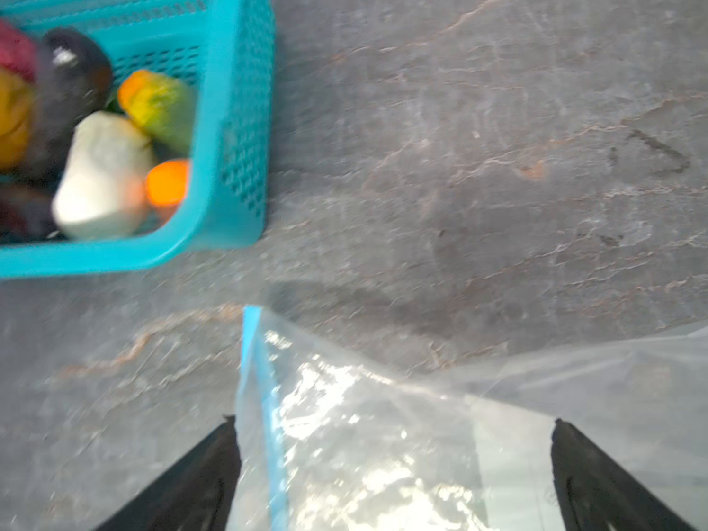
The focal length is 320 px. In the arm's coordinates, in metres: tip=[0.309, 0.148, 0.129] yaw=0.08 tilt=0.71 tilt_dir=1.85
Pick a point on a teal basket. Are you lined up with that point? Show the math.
Teal basket: pixel (198, 33)
Where the gripper would land, going straight down: (421, 384)
Gap right in the picture ≈ -0.194 m
Gap up in the picture ≈ 0.278 m
Picture right, in the arm's axes = (cos(yaw), sin(yaw)) = (cos(0.08), sin(0.08)) = (0.997, 0.080)
Picture up, in the arm's axes = (-sin(yaw), cos(yaw)) = (-0.080, 0.997)
Move = gap right × picture right + gap up × picture up = -0.194 × (0.997, 0.080) + 0.278 × (-0.080, 0.997) = (-0.216, 0.262) m
Goal = tip + move = (0.309, 0.148) + (-0.216, 0.262) = (0.093, 0.410) m
Distance to move = √((-0.216)² + 0.262²) = 0.340 m
Lined up (within 0.02 m)? 0.340 ≥ 0.02, so no
